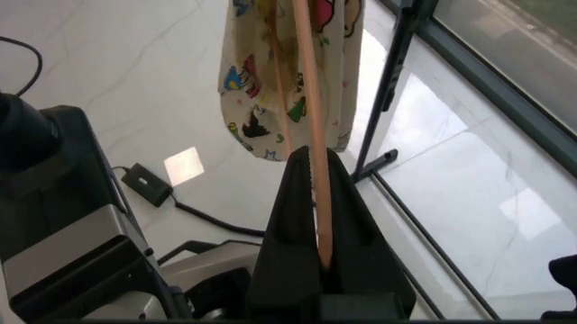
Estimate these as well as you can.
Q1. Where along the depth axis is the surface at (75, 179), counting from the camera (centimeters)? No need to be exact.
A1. 38 cm

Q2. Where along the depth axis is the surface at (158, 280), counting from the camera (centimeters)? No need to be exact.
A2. 35 cm

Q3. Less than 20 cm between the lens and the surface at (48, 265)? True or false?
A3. false

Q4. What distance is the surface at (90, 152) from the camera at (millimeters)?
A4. 405 mm

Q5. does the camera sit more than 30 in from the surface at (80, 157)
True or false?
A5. false

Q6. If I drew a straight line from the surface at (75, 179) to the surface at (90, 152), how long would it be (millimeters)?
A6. 43 mm

